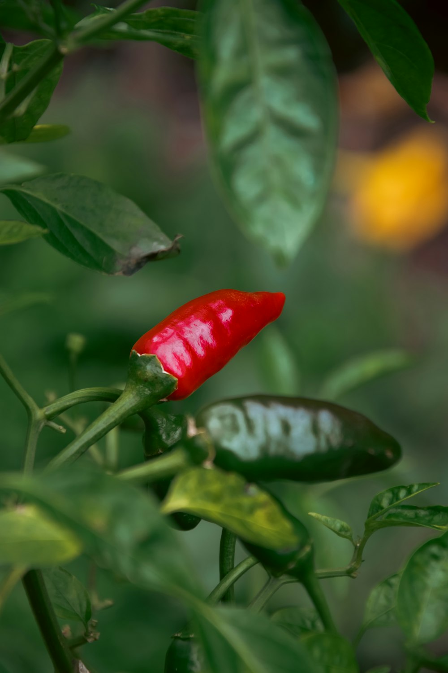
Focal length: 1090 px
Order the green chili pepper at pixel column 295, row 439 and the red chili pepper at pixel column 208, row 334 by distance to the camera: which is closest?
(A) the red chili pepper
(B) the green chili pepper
(B)
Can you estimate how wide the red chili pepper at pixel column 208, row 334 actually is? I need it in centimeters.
2.1 cm
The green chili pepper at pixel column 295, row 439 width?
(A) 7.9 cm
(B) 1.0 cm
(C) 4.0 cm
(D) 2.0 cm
(D)
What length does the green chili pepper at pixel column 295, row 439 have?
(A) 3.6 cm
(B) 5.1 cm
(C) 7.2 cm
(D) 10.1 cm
(B)
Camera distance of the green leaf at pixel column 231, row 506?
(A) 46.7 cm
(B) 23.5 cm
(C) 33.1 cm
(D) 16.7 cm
(B)
